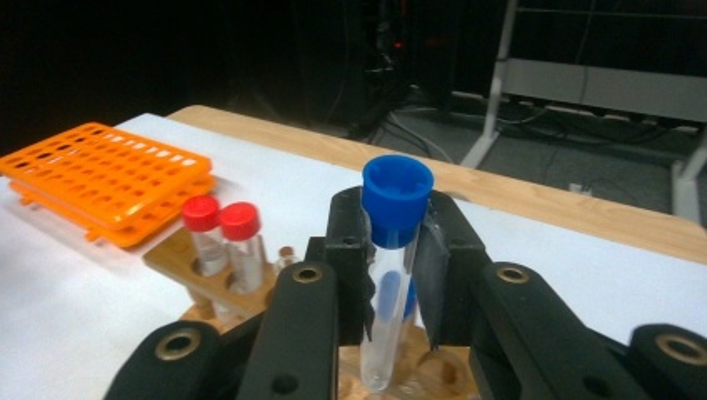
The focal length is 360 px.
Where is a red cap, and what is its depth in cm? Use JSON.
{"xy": [239, 219], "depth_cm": 18.6}
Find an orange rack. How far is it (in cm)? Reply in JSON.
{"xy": [110, 179], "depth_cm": 38.4}
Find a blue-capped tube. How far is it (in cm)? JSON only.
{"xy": [399, 179], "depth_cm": 7.7}
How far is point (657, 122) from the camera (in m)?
1.730
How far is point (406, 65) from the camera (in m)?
2.070
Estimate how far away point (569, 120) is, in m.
1.854
